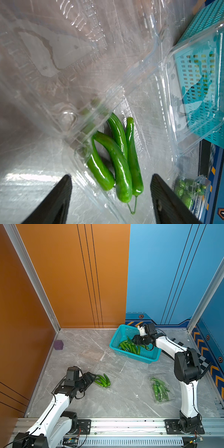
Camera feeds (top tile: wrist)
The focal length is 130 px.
[INFO] lateral and vertical gripper move to the raised lid at (72, 77): left: 42 mm; up: 57 mm
[INFO] forward gap from the gripper tips along the approach axis to the raised lid at (72, 77): 70 mm
